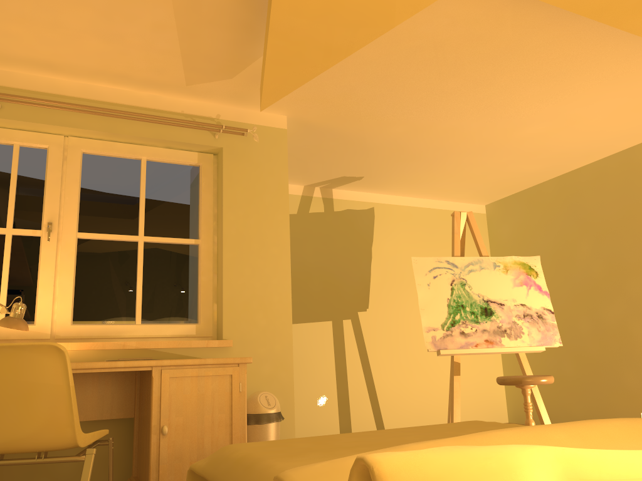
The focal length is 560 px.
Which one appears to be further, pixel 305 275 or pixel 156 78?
pixel 305 275

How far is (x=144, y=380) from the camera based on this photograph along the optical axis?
2.90 m

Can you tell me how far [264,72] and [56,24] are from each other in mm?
1073

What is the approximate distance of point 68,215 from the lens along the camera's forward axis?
331 cm

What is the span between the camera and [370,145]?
4.53 meters

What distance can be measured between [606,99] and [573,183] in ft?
5.11

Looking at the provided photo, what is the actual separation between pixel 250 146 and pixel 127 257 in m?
1.08

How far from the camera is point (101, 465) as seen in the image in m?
2.99

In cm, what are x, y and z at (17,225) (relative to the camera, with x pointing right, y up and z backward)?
(-175, 8, -320)

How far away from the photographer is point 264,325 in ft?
11.6

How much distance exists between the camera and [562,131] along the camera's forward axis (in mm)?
4404

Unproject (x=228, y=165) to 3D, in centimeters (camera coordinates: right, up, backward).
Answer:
(-61, 50, -367)

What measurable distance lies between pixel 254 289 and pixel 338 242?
205 centimetres

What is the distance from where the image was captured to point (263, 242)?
365 centimetres

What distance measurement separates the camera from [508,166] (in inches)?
203

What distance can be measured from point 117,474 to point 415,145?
3.19 m

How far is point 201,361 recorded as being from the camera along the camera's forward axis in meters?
2.63

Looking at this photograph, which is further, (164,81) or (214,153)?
(214,153)

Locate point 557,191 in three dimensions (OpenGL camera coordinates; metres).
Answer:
(2.33, 0.49, -5.48)

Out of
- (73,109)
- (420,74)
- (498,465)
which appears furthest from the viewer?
(420,74)

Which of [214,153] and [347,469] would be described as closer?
[347,469]

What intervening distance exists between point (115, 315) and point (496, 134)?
123 inches

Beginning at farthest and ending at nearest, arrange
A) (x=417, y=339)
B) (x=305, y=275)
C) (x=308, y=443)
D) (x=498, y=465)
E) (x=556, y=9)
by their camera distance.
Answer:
(x=417, y=339)
(x=305, y=275)
(x=556, y=9)
(x=308, y=443)
(x=498, y=465)
